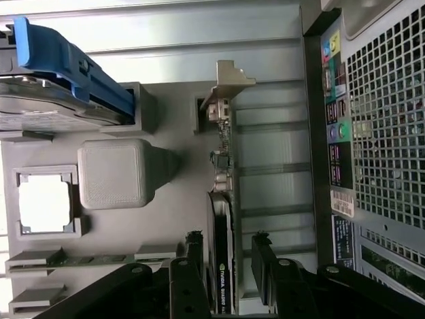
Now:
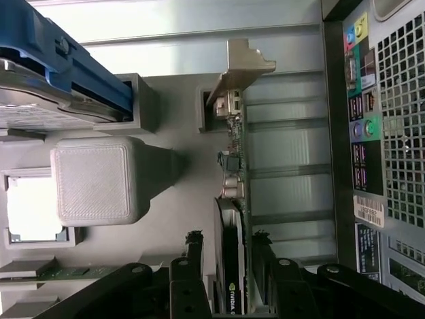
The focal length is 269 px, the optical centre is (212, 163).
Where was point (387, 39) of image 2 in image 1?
[354, 55]
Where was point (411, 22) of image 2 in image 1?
[370, 43]
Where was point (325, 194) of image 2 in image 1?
[306, 190]
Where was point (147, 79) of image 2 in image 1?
[146, 86]
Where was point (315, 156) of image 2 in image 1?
[297, 156]
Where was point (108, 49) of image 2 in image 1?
[110, 59]
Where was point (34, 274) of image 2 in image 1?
[44, 262]
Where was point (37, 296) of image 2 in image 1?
[46, 283]
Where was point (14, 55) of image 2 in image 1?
[52, 76]
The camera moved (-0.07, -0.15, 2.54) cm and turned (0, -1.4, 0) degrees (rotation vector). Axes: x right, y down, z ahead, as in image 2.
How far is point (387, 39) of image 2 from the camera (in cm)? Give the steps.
In image 1: (354, 55)
Lens distortion: small
Corrected for the turn = (354, 55) rotated by (0, 1.4, 0) degrees = (363, 54)
Disparity in x = 363 - 387 = -24 px
Pixels from centre = 363 - 212 = 151 px
Depth = (focal length * move right - pixels from centre * move ahead) / disparity = (269 * (-0.07) - 151 * 2.54) / (-24) = (-18.83 - 383.54) / (-24) = -402.37 / (-24) = 16.8 cm
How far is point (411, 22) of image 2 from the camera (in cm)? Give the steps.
In image 1: (370, 43)
Lens distortion: small
Corrected for the turn = (370, 43) rotated by (0, 1.4, 0) degrees = (379, 41)
Disparity in x = 379 - 411 = -32 px
Pixels from centre = 379 - 212 = 167 px
Depth = (focal length * move right - pixels from centre * move ahead) / disparity = (269 * (-0.07) - 167 * 2.54) / (-32) = (-18.83 - 424.18) / (-32) = -443.01 / (-32) = 13.8 cm
